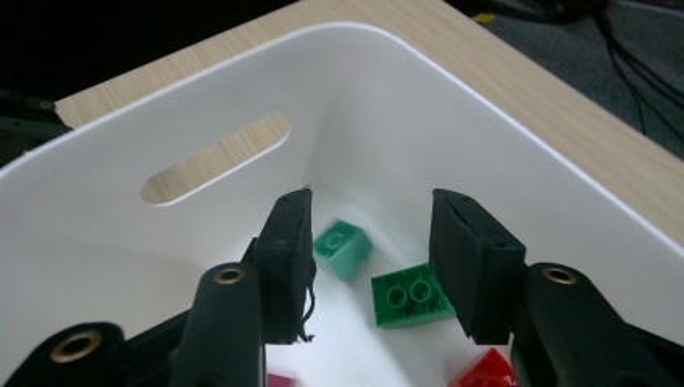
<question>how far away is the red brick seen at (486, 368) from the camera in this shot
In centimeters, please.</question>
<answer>19.3cm</answer>
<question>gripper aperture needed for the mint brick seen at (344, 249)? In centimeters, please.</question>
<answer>3.6cm</answer>
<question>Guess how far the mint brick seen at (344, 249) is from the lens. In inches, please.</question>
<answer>9.2in</answer>
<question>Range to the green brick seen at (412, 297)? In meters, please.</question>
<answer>0.214m</answer>
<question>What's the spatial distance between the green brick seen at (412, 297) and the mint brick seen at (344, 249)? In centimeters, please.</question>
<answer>5.3cm</answer>
